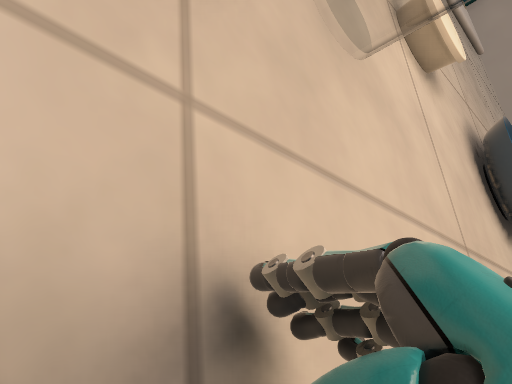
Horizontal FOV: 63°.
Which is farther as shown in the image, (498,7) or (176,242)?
(498,7)

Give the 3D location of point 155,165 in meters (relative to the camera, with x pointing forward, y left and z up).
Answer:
(0.139, 0.033, 0.009)

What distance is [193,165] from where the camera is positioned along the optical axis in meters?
0.153

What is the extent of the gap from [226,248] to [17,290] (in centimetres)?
7.1

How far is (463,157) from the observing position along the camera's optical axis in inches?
22.49

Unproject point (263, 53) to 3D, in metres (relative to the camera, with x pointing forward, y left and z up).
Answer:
(0.227, -0.004, 0.075)

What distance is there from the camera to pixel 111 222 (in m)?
0.118

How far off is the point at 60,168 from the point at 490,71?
203.0cm

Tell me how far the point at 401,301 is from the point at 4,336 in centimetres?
8.1

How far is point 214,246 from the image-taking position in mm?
146

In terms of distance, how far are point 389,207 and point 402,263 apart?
8.72 inches

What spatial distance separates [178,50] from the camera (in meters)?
0.170

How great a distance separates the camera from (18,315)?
0.092 metres

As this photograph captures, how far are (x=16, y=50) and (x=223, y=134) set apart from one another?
80 mm

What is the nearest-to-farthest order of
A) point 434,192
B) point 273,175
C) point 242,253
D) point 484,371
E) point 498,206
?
point 484,371, point 242,253, point 273,175, point 434,192, point 498,206

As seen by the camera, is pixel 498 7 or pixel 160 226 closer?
pixel 160 226

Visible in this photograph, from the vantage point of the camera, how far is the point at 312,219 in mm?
204

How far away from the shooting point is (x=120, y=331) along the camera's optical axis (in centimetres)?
10.9

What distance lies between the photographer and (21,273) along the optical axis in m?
0.096

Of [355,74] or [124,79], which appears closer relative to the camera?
[124,79]

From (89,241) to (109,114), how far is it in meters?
0.043

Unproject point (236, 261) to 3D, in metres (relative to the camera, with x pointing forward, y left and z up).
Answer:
(0.152, 0.007, -0.025)

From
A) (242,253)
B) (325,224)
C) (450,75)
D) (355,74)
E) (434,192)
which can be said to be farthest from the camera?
(450,75)
